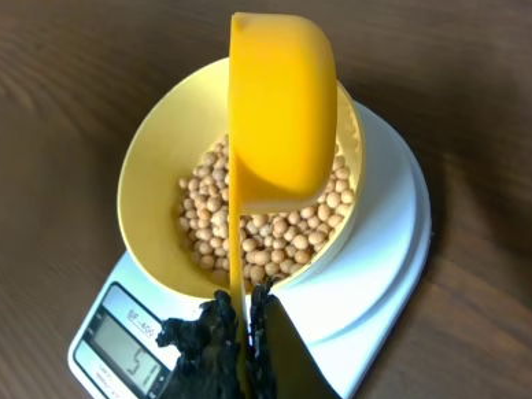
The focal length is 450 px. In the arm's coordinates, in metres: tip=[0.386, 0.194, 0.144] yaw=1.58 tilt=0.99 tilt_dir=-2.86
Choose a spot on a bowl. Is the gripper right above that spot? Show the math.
Bowl: pixel (155, 173)
Where the gripper would land: (341, 385)
Error right in the picture ≈ -0.077 m
Error up in the picture ≈ 0.101 m
Picture right, in the arm's axes = (cos(yaw), sin(yaw)) = (cos(1.58), sin(1.58)) = (-0.009, 1.000)
Picture up, in the arm's axes = (-sin(yaw), cos(yaw)) = (-1.000, -0.009)
Move = error right × picture right + error up × picture up = -0.077 × (-0.009, 1.000) + 0.101 × (-1.000, -0.009) = (-0.100, -0.078) m
Target = tip + move = (0.386, 0.194) + (-0.100, -0.078) = (0.286, 0.116) m
Distance to move = √((-0.100)² + (-0.078)²) = 0.127 m
Lined up (within 0.02 m)? 0.127 ≥ 0.02, so no
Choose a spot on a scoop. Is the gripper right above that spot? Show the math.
Scoop: pixel (279, 106)
Where the gripper would land: (341, 385)
Error right in the picture ≈ 0.015 m (measured in the arm's xy plane; from this camera angle, the point appears left of the landing spot)
Error up in the picture ≈ 0.054 m
Picture right, in the arm's axes = (cos(yaw), sin(yaw)) = (cos(1.58), sin(1.58)) = (-0.009, 1.000)
Picture up, in the arm's axes = (-sin(yaw), cos(yaw)) = (-1.000, -0.009)
Move = error right × picture right + error up × picture up = 0.015 × (-0.009, 1.000) + 0.054 × (-1.000, -0.009) = (-0.054, 0.015) m
Target = tip + move = (0.386, 0.194) + (-0.054, 0.015) = (0.332, 0.209) m
Distance to move = √((-0.054)² + 0.015²) = 0.056 m
Lined up (within 0.02 m)? 0.056 ≥ 0.02, so no
